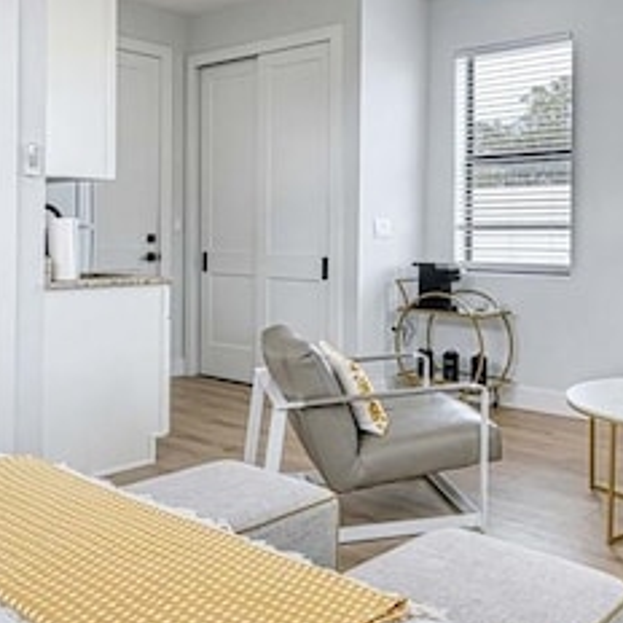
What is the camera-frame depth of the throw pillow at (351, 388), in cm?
297.3
